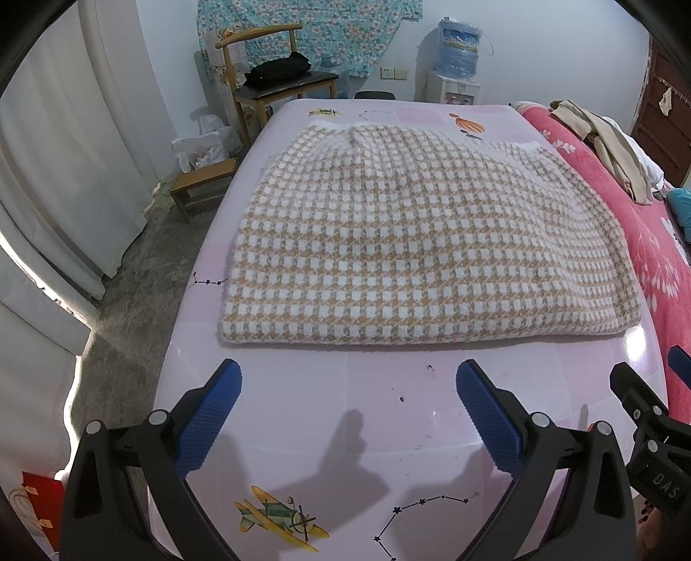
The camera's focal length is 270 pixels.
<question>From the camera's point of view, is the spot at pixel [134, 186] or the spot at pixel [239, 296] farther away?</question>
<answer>spot at pixel [134, 186]</answer>
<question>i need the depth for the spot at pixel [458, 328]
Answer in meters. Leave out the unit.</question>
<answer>0.182</answer>
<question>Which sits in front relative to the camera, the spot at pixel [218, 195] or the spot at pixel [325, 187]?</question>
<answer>spot at pixel [325, 187]</answer>
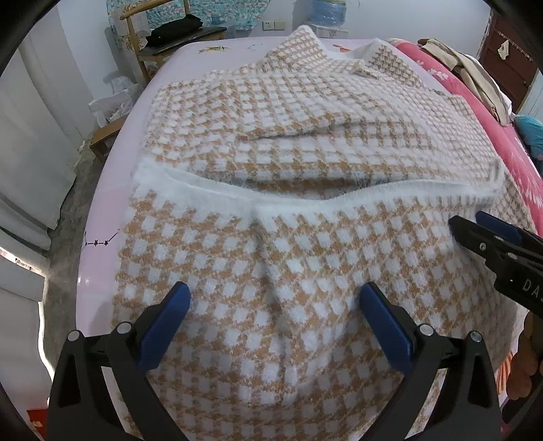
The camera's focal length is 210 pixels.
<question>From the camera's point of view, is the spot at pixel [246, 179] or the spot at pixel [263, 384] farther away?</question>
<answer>spot at pixel [246, 179]</answer>
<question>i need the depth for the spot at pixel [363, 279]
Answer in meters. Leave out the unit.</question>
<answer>0.101</answer>
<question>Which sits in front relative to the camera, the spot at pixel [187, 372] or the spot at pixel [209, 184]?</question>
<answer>spot at pixel [187, 372]</answer>
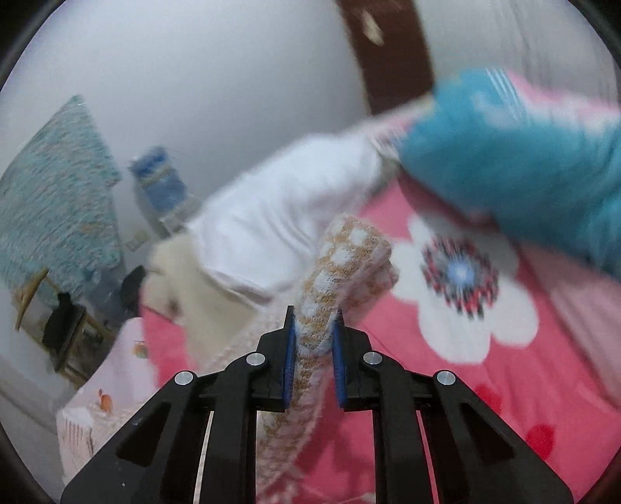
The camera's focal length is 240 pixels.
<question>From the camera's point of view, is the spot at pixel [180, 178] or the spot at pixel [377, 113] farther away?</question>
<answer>spot at pixel [377, 113]</answer>
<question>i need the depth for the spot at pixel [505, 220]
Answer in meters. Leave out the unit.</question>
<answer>0.246</answer>
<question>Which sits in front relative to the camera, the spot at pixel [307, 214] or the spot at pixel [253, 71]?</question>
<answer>spot at pixel [307, 214]</answer>
